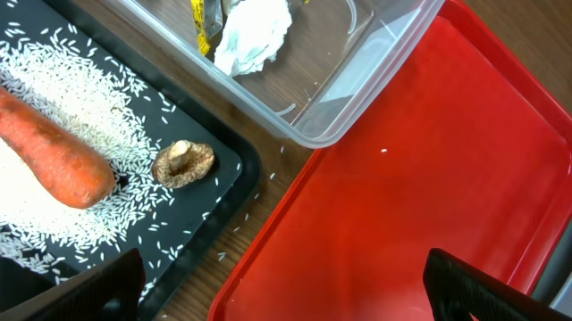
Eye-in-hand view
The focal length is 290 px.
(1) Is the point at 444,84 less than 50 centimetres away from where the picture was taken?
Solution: yep
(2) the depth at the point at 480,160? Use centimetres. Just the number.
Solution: 31.7
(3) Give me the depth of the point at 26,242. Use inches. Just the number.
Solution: 8.4
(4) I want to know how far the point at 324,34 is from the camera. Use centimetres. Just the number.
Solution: 27.1
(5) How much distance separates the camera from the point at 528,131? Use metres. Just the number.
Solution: 0.334
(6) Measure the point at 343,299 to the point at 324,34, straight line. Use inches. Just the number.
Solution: 10.0
